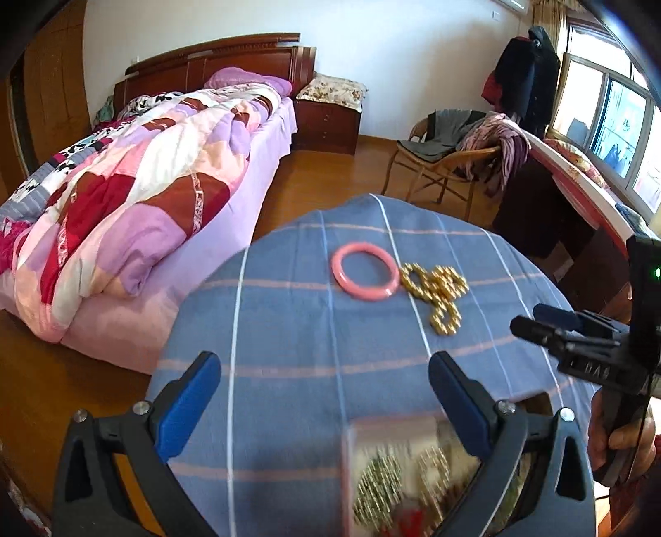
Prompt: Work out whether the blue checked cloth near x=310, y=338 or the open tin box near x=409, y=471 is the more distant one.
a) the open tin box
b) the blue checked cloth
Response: b

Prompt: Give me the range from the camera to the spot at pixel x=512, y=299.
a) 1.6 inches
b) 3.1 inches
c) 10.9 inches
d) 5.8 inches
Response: c

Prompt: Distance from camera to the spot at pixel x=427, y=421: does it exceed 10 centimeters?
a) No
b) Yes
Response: b

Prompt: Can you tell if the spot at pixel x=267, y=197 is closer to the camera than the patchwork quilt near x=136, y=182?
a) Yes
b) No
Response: b

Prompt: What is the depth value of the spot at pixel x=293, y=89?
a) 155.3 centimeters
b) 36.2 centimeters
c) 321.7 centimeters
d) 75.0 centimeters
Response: a

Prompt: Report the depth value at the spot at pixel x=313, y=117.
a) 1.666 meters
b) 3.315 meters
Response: a

